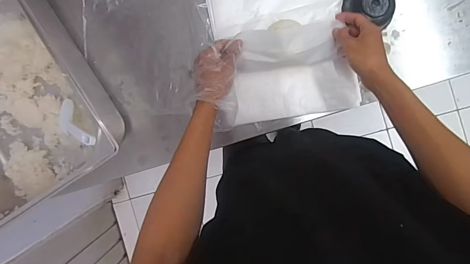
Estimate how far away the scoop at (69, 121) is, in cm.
57.9
